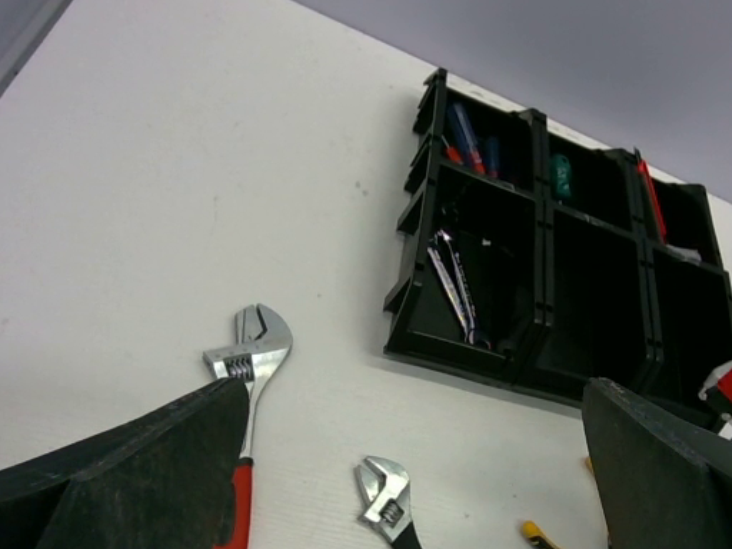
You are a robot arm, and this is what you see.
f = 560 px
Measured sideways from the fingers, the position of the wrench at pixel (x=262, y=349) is 12.6 centimetres left.
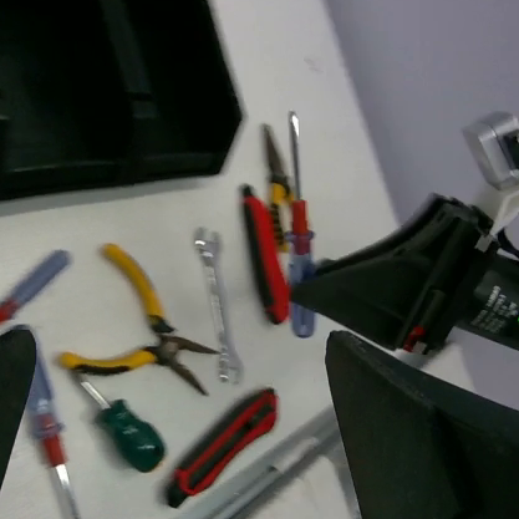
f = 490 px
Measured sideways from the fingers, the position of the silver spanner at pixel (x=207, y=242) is 1.6 centimetres right.
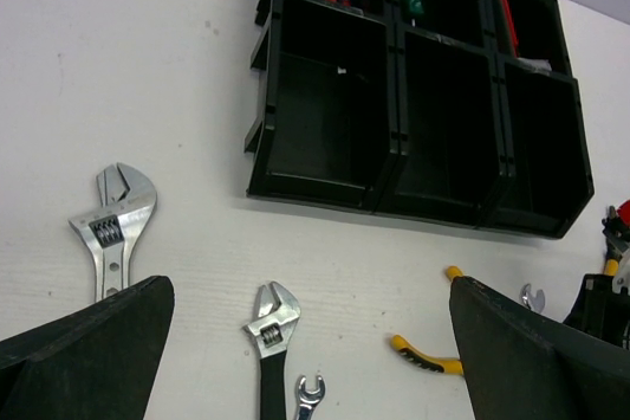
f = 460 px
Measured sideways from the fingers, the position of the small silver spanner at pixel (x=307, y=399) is 1.1 centimetres left.
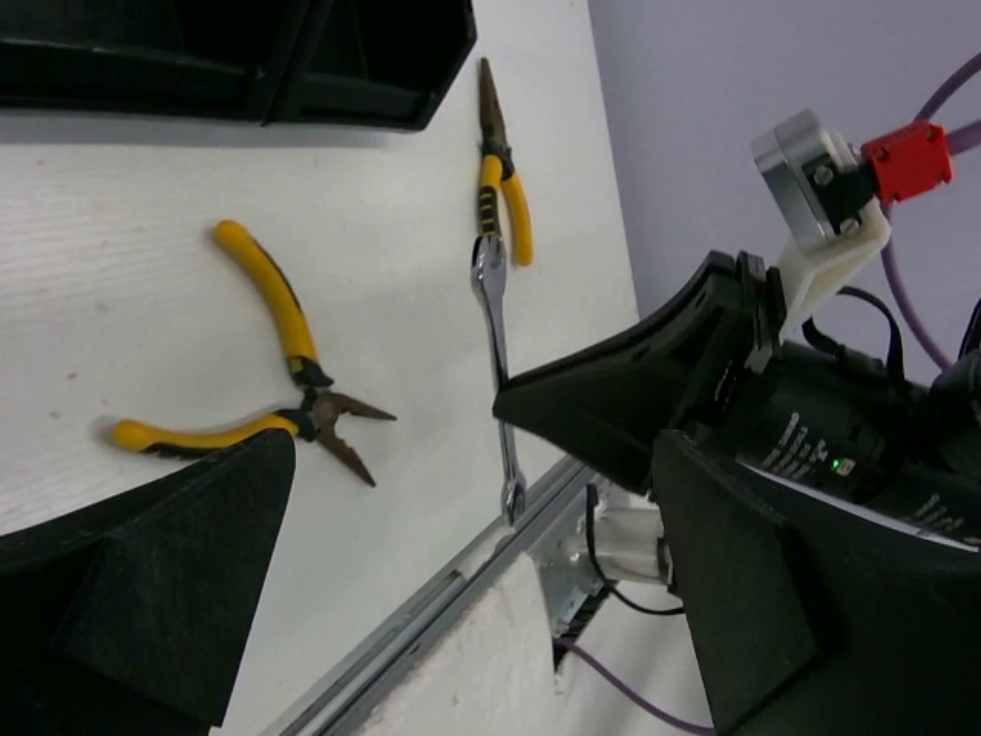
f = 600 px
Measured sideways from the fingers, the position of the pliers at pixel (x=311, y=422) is 8.7 centimetres left.
